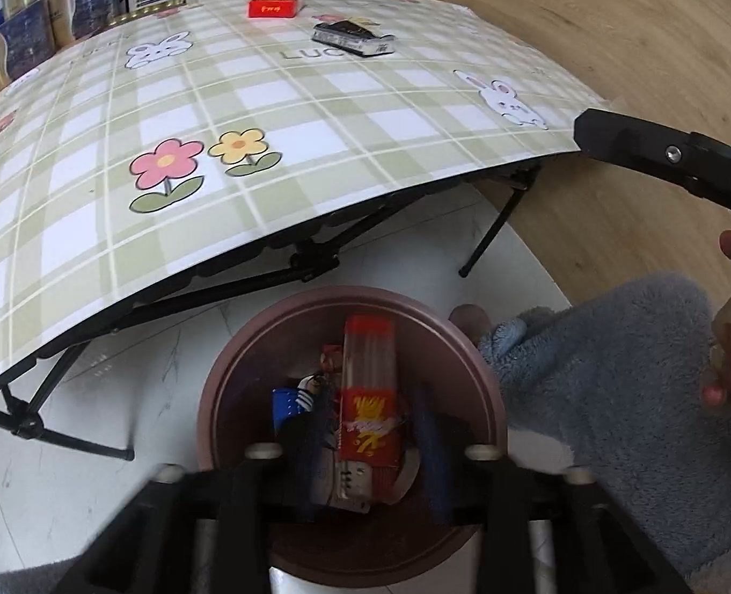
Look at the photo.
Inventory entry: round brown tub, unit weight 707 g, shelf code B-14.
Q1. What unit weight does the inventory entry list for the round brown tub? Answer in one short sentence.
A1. The listed unit weight is 707 g.

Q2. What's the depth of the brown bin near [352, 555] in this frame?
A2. It's 8.9 in away.

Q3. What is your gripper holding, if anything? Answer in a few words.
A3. Nothing, it looks open.

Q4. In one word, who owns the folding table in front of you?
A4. Unknown; the photo can't show who owns it.

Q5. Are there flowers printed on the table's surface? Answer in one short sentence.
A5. Yes, a pink flower and a yellow flower are printed on it.

